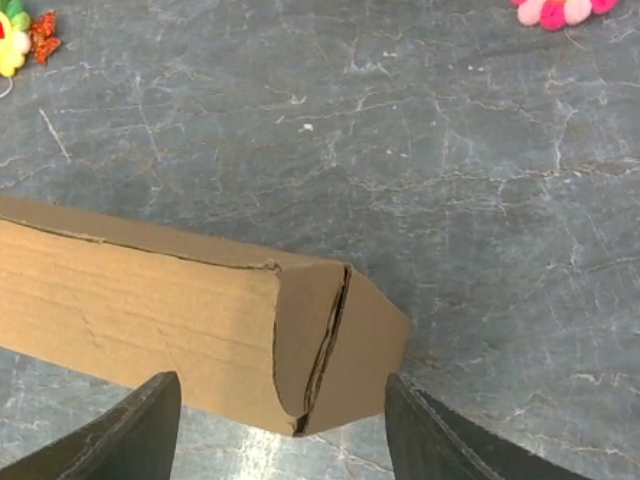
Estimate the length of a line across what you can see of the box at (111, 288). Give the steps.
Actual size ≈ 6.3 cm
Opposite edges: (94, 375), (126, 219)
Size in the image = sqrt((126 - 94)^2 + (375 - 219)^2) = 159 px
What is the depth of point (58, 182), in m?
0.474
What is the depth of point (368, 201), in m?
0.385
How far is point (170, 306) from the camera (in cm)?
20.9
